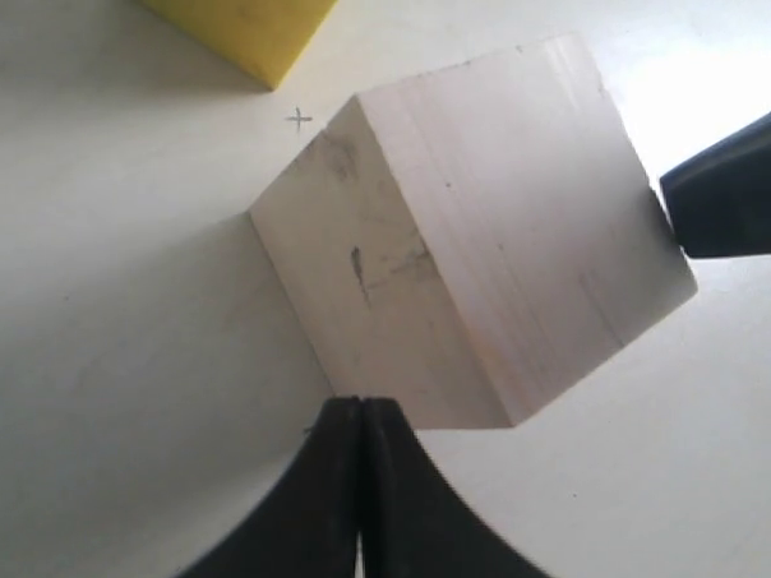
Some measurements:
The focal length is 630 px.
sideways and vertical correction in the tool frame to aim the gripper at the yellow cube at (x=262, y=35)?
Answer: 3.2 centimeters to the left, then 7.3 centimeters up
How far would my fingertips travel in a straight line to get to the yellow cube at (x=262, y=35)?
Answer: 13.3 centimeters
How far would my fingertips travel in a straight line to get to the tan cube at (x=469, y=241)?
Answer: 4.4 centimeters
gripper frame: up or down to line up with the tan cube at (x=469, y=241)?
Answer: up
